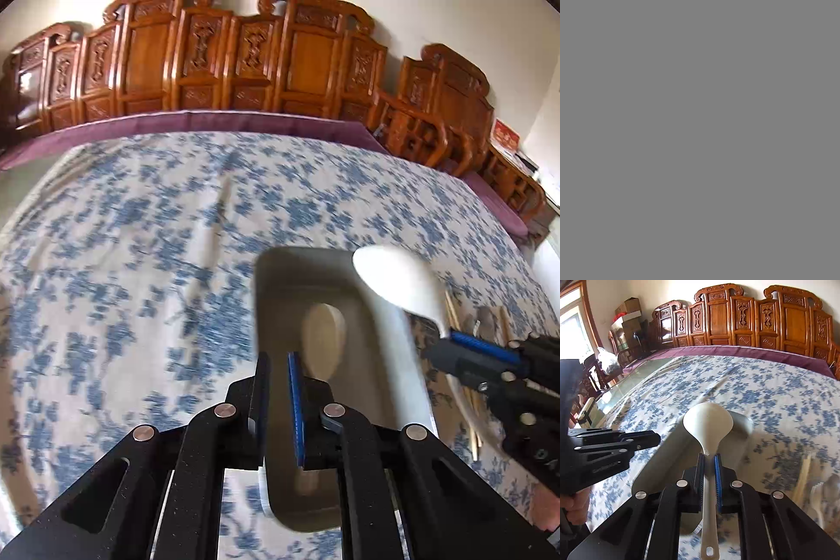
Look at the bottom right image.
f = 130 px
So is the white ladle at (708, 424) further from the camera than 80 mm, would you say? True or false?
True.
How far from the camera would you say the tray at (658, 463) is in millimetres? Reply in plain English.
I'd say 209 mm.
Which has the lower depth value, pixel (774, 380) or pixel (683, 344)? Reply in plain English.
Pixel (774, 380) is nearer.
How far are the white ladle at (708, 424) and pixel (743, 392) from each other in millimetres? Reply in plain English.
Around 241 mm, point to point.
